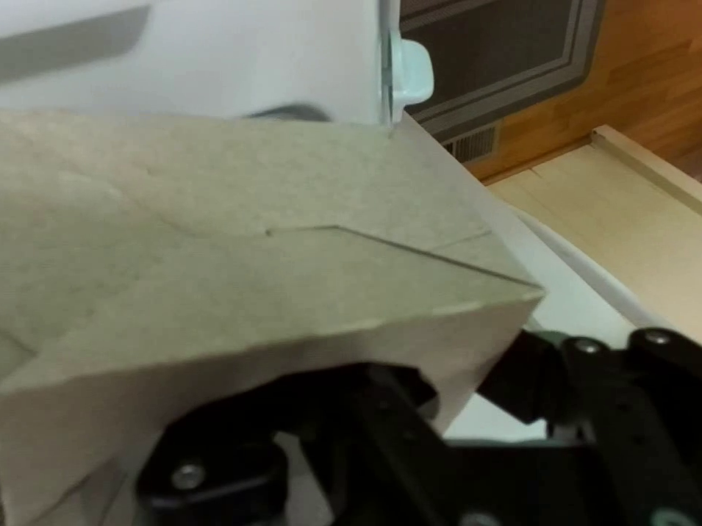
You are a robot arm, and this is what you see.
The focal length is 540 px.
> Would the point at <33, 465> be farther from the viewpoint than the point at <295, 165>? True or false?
false
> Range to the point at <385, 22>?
0.235m
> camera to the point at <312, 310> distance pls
0.107m
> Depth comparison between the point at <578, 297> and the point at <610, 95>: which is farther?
the point at <610, 95>
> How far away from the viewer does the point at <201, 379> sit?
0.097m
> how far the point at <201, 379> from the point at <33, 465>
0.033m
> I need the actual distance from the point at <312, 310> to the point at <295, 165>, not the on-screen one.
0.054m
